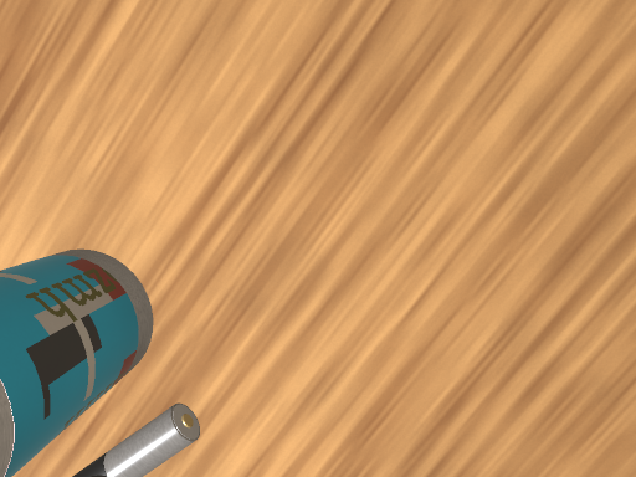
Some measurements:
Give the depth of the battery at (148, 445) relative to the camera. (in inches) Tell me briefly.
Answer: The battery at (148, 445) is at a depth of 8.7 inches.
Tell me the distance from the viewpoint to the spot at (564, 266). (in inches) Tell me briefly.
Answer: The spot at (564, 266) lies at roughly 8.3 inches from the camera.
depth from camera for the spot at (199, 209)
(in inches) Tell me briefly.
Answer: The distance between the lens and the spot at (199, 209) is 8.7 inches.
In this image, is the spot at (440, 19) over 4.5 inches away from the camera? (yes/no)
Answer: Yes.
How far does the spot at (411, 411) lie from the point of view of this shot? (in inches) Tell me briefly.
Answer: From the lens, the spot at (411, 411) is about 8.9 inches away.
